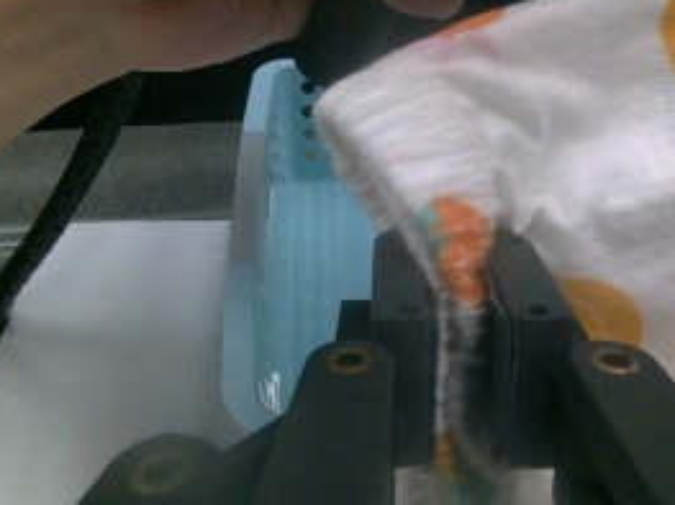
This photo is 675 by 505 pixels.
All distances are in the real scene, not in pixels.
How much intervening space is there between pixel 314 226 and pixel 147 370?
11.8 cm

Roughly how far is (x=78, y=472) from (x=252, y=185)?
0.456 feet

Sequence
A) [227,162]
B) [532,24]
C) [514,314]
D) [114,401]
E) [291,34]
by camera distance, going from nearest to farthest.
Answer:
[514,314] → [532,24] → [291,34] → [114,401] → [227,162]

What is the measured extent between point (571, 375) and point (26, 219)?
1.42 metres

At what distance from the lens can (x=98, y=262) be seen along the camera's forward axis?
0.32 meters

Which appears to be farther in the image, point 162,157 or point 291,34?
point 162,157

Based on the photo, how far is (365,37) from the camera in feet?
0.52

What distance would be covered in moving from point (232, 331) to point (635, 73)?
14.0cm

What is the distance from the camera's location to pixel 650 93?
10.6cm

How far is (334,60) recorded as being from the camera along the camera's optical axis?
0.16 m

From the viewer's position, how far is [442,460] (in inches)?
3.35

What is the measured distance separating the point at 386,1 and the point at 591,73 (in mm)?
66

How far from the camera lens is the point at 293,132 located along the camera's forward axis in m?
0.33

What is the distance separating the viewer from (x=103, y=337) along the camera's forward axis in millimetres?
287

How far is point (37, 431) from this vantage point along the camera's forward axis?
0.840 feet

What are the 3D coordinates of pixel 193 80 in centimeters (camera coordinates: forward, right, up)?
(126.1, -31.3, 38.1)

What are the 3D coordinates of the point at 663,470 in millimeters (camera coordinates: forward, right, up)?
(49, 30, -20)

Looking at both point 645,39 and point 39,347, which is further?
point 39,347

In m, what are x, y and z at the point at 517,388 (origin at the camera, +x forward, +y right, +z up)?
(0.074, 0.024, -0.018)

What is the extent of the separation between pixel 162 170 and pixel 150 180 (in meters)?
0.04

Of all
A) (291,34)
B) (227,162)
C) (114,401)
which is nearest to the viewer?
(291,34)

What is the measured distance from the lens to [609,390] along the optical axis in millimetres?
61
